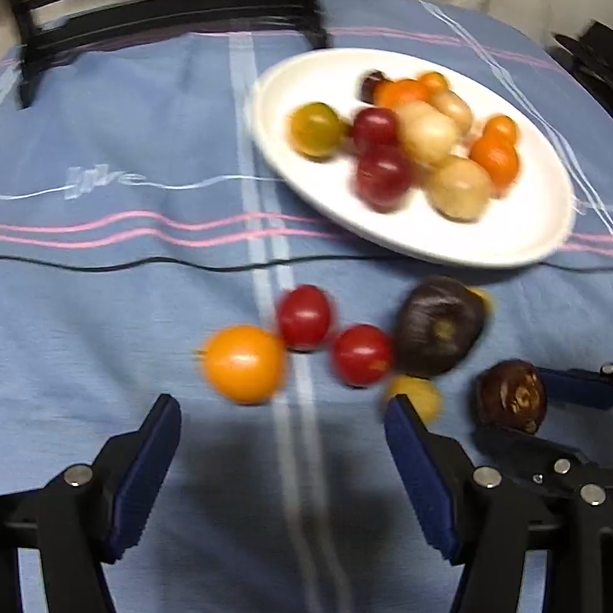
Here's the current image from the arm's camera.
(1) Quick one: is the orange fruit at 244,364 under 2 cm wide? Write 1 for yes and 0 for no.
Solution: 0
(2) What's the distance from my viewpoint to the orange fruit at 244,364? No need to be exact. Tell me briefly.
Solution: In camera coordinates, the orange fruit at 244,364 has a depth of 16 cm.
